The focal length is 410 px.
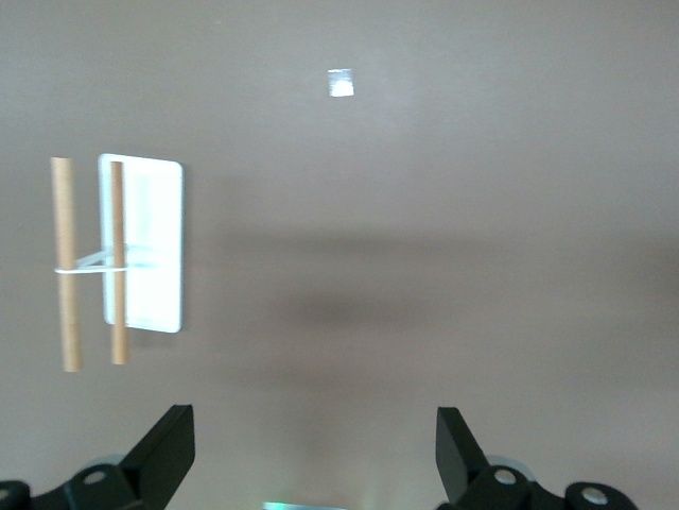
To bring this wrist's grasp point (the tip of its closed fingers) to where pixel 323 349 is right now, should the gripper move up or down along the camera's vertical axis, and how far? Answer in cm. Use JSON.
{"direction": "down", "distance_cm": 6.6}

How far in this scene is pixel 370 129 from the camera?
0.512 metres

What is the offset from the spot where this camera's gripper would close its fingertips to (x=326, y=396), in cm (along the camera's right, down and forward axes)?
(-1.4, 14.1, 44.4)

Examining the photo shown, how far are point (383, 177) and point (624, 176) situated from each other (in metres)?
0.301

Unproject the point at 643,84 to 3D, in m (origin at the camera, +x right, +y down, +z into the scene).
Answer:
(0.357, -0.207, 0.484)

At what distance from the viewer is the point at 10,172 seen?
0.548 m

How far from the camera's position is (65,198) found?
1.370ft

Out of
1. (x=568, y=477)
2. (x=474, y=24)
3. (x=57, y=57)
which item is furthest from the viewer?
(x=568, y=477)

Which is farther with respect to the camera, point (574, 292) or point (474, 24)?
point (574, 292)

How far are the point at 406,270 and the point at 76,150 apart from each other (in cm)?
46.4

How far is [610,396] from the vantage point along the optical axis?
58.6 centimetres

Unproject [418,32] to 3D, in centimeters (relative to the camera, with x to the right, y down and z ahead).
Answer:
(8.9, -26.7, 48.2)

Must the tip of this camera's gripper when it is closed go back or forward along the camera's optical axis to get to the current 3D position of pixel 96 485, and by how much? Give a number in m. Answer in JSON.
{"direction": "back", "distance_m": 0.064}

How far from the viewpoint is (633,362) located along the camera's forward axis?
57.1 centimetres

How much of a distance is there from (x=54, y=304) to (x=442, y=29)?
64.2 cm

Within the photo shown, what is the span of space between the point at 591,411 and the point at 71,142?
0.811m

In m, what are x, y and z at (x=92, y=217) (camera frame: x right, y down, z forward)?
(-0.341, -0.057, 0.556)

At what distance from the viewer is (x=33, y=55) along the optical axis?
0.509 m

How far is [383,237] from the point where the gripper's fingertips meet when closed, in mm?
397

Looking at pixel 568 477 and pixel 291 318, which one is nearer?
pixel 291 318

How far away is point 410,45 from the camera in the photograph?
1.593 feet

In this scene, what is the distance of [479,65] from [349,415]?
0.506 m

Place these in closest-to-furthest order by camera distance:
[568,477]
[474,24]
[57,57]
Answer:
1. [474,24]
2. [57,57]
3. [568,477]

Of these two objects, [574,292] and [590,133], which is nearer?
[590,133]

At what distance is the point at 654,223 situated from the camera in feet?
1.715

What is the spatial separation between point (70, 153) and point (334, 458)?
57.4 centimetres

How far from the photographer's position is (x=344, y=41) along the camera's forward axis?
1.601 ft
